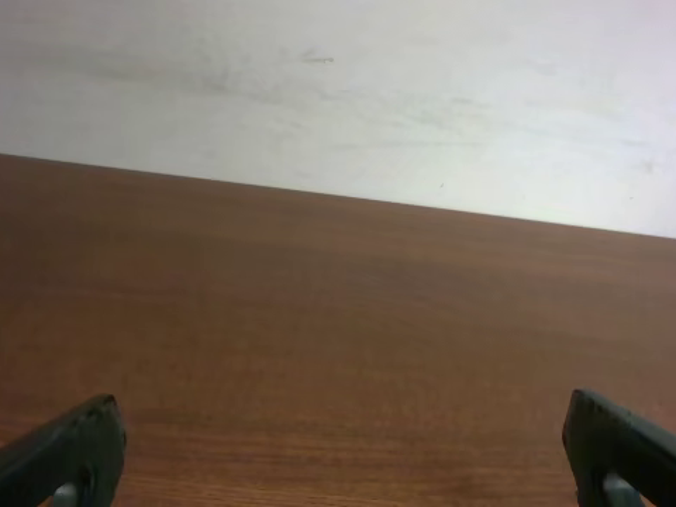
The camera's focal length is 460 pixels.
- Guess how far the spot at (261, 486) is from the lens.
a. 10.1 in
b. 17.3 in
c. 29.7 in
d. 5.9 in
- a. 10.1 in
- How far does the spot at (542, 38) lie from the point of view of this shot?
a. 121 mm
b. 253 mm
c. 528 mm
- c. 528 mm
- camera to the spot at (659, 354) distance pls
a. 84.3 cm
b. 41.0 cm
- b. 41.0 cm
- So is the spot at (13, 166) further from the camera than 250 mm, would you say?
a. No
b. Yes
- b. Yes
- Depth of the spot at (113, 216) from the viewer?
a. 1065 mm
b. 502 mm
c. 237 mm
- b. 502 mm
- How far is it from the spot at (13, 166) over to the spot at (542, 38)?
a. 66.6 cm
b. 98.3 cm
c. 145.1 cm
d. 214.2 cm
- a. 66.6 cm
